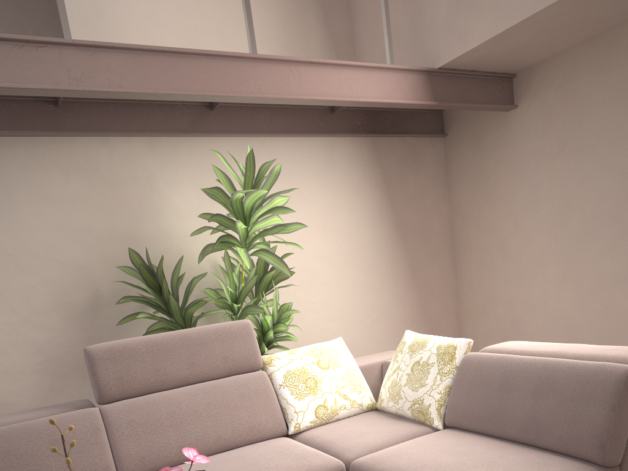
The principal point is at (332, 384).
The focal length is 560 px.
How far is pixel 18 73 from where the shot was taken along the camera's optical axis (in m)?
2.32

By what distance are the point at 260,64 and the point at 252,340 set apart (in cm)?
142

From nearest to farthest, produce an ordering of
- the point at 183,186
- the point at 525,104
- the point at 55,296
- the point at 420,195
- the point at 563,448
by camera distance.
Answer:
the point at 563,448 < the point at 55,296 < the point at 183,186 < the point at 525,104 < the point at 420,195

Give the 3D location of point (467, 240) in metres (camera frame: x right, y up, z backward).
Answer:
(1.06, 1.13, -4.38)

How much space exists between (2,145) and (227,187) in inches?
47.3

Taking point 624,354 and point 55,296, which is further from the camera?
point 55,296

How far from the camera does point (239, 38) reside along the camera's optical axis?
3566 millimetres

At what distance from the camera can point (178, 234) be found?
3411 mm

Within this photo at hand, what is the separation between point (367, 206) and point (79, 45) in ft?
7.06

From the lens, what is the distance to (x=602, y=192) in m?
3.35

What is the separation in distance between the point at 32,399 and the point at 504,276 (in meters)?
3.25

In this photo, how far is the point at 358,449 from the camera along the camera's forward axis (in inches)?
92.0

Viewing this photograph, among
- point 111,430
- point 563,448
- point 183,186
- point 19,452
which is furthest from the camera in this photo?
point 183,186

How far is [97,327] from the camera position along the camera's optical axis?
10.6 feet

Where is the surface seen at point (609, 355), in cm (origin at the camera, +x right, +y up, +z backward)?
(101, 10, -202)

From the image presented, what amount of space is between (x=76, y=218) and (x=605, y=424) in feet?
9.41

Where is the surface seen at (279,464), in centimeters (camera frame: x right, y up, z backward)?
(-21, -32, -224)

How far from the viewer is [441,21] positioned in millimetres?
3264

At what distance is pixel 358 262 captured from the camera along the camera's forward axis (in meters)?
4.09

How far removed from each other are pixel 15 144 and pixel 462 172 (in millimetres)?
3007

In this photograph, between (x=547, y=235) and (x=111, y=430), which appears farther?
(x=547, y=235)

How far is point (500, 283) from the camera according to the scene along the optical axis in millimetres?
4187

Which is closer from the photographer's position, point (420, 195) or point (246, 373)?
point (246, 373)
